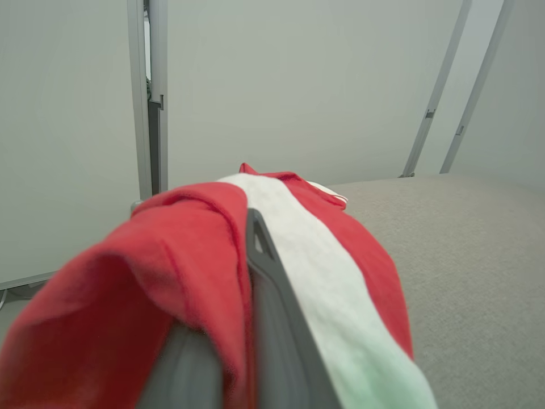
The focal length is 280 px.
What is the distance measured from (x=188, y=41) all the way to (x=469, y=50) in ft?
2.83

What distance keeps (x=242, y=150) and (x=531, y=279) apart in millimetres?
621

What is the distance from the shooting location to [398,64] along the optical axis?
3.084 feet

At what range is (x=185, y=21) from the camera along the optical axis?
557mm

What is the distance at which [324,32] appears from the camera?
74.1 centimetres

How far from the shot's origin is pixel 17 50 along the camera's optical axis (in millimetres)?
424

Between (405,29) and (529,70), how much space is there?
34.9 cm

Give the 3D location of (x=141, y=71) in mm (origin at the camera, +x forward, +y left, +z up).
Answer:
(554, 271, 276)

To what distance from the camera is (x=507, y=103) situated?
860 mm

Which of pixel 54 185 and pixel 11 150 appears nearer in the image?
pixel 11 150

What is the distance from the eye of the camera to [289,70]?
2.422ft

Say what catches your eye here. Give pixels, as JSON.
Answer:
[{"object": "red shorts", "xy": [188, 256]}]

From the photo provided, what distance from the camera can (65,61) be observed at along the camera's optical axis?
470 millimetres

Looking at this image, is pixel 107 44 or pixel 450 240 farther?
pixel 107 44

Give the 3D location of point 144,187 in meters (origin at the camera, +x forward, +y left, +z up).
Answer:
(0.668, 0.317, 0.042)

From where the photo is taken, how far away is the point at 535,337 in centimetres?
29.5

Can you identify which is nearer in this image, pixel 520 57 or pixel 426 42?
pixel 520 57

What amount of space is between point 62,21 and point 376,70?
0.83 meters
